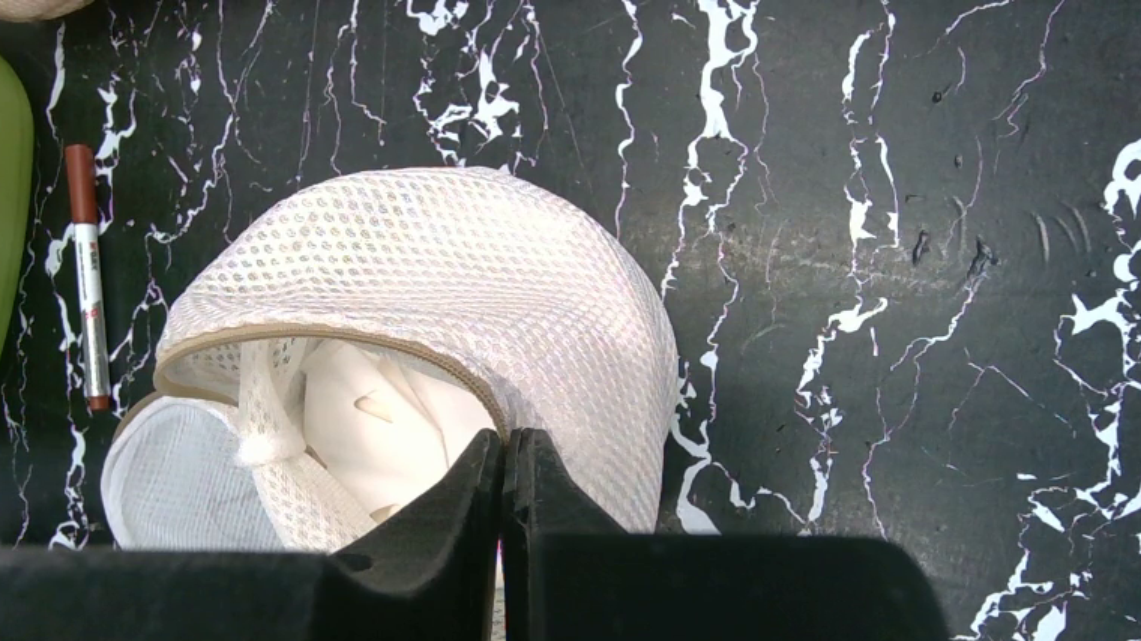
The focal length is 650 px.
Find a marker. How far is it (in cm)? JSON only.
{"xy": [80, 158], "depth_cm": 34.2}
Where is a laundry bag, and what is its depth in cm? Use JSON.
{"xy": [424, 308], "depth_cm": 18.8}
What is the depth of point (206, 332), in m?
0.188
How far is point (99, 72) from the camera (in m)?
0.347
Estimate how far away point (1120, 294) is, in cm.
23.2
